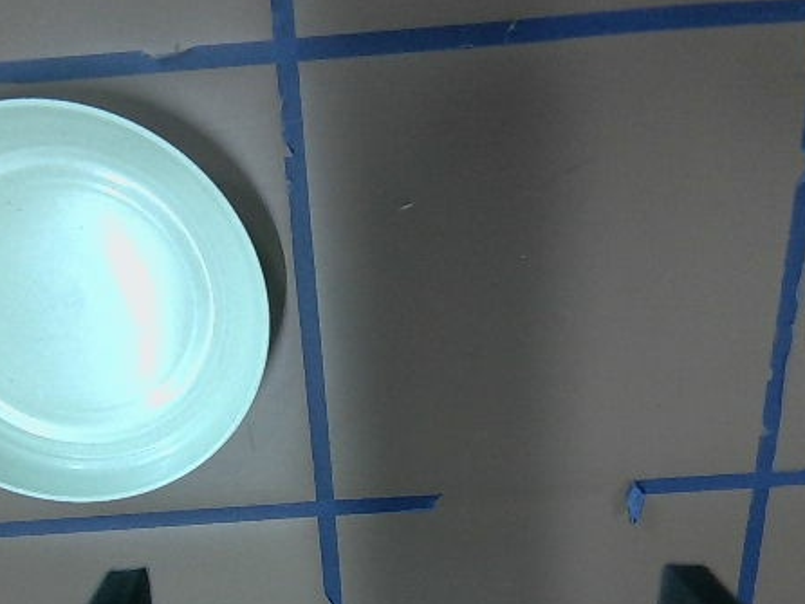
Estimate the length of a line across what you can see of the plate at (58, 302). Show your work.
Real size ≈ 19.5 cm
Opposite edges: (56, 101), (56, 498)
Size in pixels = 498 - 101 = 397 px
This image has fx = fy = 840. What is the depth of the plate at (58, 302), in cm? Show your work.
Depth = focal length · real size / size in pixels = 840 · 19.5 / 397 = 41.3 cm
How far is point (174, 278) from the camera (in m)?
0.41
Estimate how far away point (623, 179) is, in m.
0.39
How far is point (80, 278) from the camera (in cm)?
40.7
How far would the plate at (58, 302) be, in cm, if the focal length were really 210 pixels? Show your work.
Depth = focal length · real size / size in pixels = 210 · 19.5 / 397 = 10.3 cm
